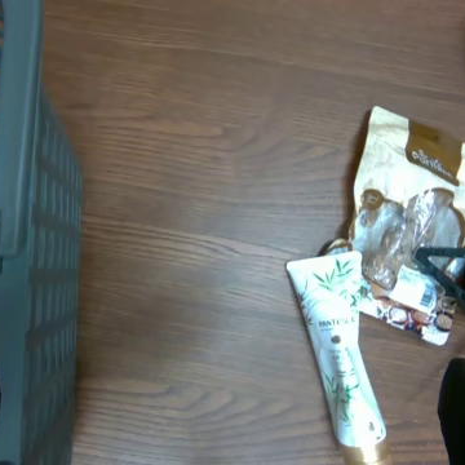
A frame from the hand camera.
gripper tip distance to the white barcode label @ (412, 292) ... 398 mm.
fingertip-to-tube @ (332, 288) lateral offset ... Right 124 mm.
end effector to the tube @ (332, 288) axial ... 291 mm.
